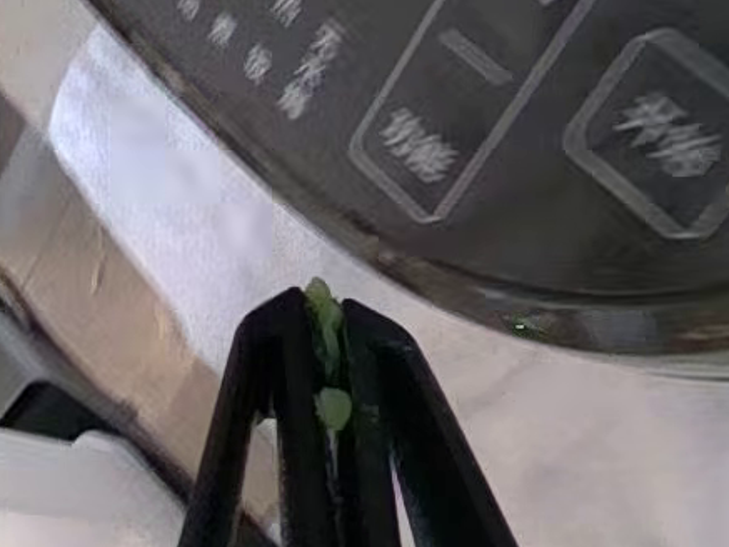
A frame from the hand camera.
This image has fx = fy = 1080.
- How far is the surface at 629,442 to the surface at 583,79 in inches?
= 8.4
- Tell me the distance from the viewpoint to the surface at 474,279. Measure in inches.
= 6.3
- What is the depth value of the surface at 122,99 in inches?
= 17.5
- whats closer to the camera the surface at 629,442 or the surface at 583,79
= surface at 583,79
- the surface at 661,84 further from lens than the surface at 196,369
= no
